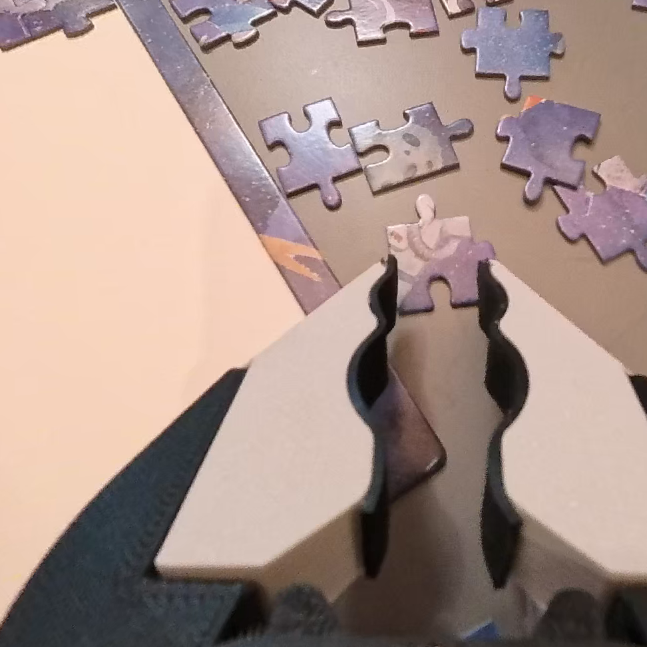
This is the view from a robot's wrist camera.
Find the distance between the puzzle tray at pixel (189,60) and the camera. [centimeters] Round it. 21 cm
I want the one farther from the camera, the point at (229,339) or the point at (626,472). The point at (229,339)
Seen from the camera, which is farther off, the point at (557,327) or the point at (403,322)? The point at (403,322)
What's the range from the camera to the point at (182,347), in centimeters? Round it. 17 cm
